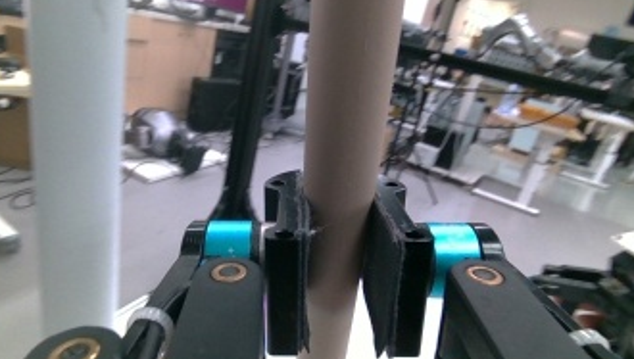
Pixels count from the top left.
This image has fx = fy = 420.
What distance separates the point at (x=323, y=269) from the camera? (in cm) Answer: 9.7cm
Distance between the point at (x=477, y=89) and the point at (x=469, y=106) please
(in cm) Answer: 18.7cm
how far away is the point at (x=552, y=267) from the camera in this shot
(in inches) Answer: 18.4in
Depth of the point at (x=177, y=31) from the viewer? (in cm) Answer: 320.4cm
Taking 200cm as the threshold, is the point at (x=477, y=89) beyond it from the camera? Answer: yep
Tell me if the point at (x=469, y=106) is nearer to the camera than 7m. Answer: yep
